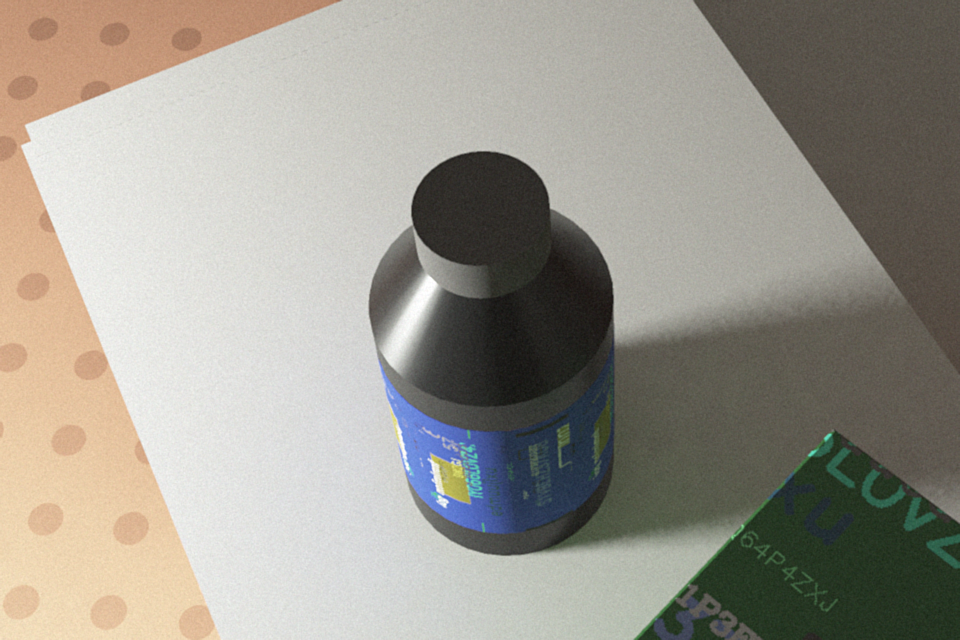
[request] Guess how far the bottle near (497, 357) is from the lens.
[reply] 38.2 cm
[request] Guess how far the point at (276, 451) is from the lens.
[reply] 48.1 cm
[request] Guess how far the point at (884, 455) is from the lens.
[reply] 46.8 cm
[request] Guess how far the point at (510, 107) is from the lens.
[reply] 53.7 cm
[request] Guess how far the point at (349, 9) is from the lens.
[reply] 56.2 cm
